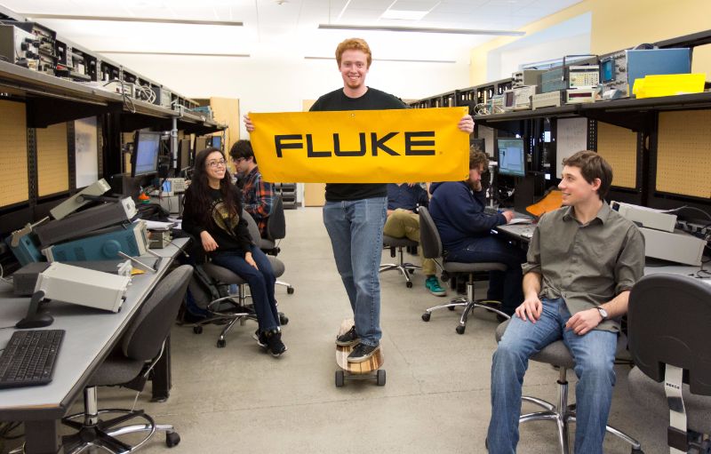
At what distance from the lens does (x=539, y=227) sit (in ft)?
7.61

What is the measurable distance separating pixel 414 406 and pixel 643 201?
164 centimetres

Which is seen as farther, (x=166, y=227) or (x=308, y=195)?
(x=308, y=195)

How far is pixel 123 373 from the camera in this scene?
6.35 feet

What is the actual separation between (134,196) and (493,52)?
8118mm

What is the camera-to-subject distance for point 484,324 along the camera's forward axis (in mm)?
3807

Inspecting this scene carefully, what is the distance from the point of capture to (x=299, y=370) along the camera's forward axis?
3.05 meters

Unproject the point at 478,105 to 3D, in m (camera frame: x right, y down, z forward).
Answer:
(1.10, -1.09, 5.18)

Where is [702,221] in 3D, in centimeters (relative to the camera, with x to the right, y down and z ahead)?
(159, -2, 265)

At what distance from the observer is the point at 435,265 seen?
15.7ft

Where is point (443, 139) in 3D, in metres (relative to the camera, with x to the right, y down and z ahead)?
(0.42, -0.42, 2.79)

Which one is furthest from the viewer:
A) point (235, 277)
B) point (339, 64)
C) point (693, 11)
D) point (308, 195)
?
point (308, 195)

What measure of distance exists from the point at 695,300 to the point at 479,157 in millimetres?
2290

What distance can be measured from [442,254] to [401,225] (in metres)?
1.16

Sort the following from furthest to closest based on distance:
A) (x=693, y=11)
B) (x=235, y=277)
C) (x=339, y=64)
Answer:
1. (x=693, y=11)
2. (x=235, y=277)
3. (x=339, y=64)

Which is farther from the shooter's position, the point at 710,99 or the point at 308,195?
the point at 308,195

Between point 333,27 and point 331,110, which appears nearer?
point 331,110

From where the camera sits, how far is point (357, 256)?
269 centimetres

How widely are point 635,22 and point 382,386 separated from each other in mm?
6191

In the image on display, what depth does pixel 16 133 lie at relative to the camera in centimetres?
265

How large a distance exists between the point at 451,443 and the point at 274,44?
8.62m

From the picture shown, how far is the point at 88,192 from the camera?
2.62 m

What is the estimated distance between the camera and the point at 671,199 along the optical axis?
2885mm
